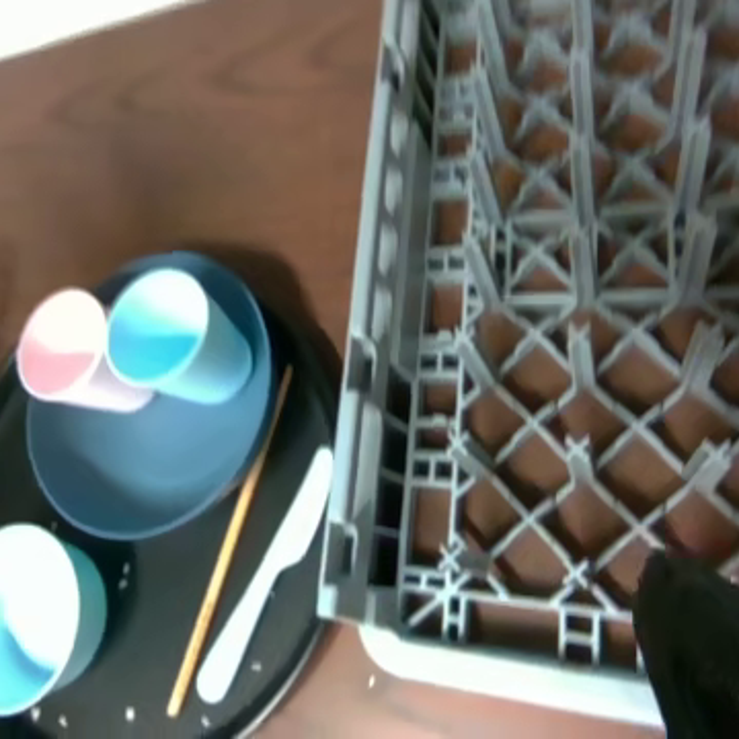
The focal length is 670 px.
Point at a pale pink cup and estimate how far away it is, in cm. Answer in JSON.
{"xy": [64, 368], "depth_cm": 45.9}
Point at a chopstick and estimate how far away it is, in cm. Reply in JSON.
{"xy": [224, 565], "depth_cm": 43.9}
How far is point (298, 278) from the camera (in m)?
0.49
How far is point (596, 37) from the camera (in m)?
0.43
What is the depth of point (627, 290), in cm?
37.6
